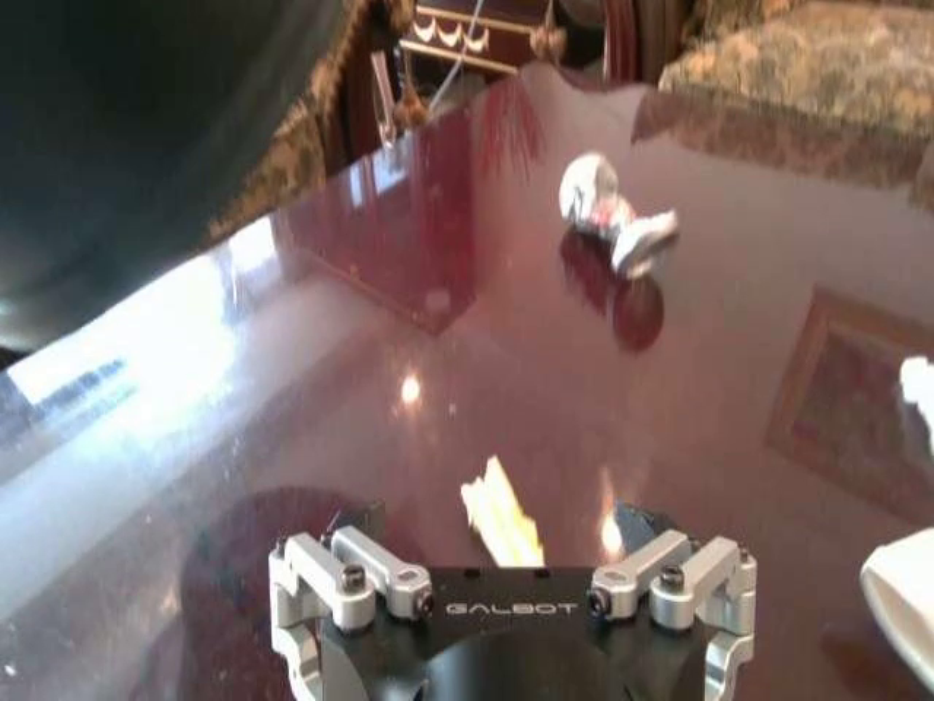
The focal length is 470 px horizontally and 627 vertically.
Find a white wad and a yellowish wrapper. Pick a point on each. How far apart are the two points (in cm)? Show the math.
White wad: pixel (613, 212), depth ≈ 41.9 cm
Yellowish wrapper: pixel (505, 520), depth ≈ 25.6 cm
Gap in the image plane ≈ 19.4 cm
Depth gap = 41.9 - 25.6 = 16.3 cm
Distance = √(gap in the image plane² + depth gap²) = √(19.4² + 16.3²) = 25.3 cm
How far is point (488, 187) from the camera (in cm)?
52.0
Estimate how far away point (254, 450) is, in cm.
30.6
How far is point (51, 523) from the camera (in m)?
0.277
